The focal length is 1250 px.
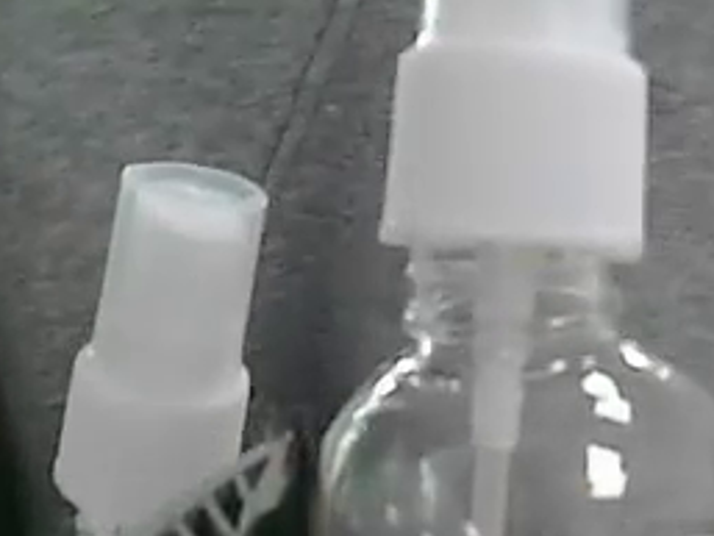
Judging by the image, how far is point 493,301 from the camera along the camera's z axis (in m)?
0.108

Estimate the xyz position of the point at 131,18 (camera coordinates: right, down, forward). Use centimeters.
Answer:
(-6.0, -6.7, 33.8)

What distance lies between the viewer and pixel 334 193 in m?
0.347

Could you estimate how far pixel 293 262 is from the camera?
0.358 meters

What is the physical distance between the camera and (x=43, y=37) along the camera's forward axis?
0.343 metres

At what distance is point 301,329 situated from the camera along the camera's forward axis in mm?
370

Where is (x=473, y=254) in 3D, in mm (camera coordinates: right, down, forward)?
(10, -1, 107)

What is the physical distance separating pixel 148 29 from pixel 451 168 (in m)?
0.248

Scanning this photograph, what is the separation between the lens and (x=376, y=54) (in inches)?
13.18

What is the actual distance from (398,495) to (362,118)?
23.5 cm

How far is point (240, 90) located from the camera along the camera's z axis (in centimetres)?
34.1

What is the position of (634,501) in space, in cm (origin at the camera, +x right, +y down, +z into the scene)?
(2.4, 2.0, 10.8)

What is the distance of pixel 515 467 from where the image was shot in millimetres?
108

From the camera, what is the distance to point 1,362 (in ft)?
1.243
